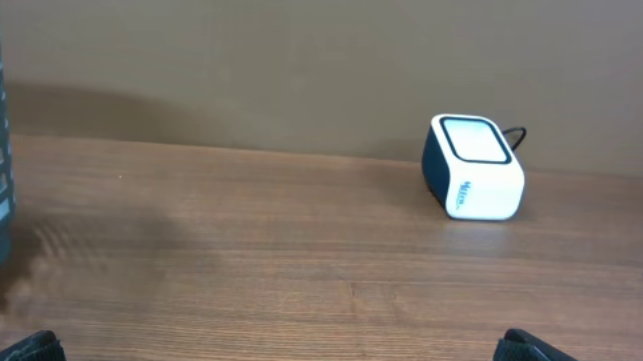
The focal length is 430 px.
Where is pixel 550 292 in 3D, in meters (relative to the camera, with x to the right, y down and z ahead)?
(0.211, 0.105, 0.416)

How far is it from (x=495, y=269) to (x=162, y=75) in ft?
1.53

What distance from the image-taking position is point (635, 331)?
38.3cm

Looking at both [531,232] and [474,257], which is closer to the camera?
[474,257]

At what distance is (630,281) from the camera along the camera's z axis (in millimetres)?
451

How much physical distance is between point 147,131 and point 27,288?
1.051ft

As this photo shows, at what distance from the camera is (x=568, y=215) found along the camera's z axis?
1.844 feet

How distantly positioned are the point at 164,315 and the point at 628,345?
37.5cm

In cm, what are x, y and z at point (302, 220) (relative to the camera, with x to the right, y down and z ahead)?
(-2.2, 4.4, 47.1)

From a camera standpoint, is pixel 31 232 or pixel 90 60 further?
pixel 90 60

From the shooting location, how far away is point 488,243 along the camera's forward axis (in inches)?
18.85

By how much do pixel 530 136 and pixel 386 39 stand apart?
0.26m

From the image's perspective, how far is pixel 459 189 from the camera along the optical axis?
1.638 ft

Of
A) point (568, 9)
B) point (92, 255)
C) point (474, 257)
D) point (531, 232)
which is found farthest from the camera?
point (568, 9)

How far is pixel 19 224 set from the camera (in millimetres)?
395

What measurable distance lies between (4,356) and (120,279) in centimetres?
30.4

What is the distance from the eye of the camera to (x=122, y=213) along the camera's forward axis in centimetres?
43.5

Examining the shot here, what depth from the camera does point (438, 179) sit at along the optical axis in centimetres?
53.1

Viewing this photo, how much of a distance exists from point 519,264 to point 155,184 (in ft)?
1.33

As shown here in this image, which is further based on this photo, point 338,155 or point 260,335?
point 338,155

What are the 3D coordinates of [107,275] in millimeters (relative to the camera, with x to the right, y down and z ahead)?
(-184, 81, 352)

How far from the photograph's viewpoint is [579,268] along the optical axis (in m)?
0.46

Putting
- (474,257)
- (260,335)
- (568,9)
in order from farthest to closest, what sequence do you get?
(568,9), (474,257), (260,335)
